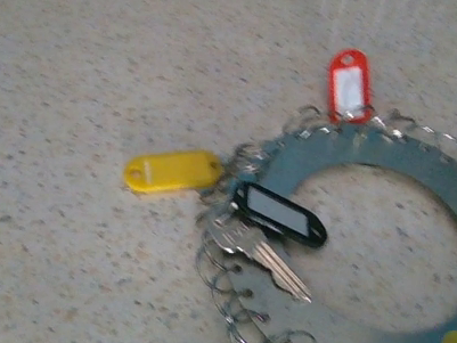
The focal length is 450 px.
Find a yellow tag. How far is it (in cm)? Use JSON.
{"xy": [162, 172], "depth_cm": 21.9}
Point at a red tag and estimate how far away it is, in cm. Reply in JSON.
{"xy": [349, 76], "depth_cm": 25.1}
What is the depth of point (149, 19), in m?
0.310
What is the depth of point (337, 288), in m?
0.190
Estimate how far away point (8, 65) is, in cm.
27.2
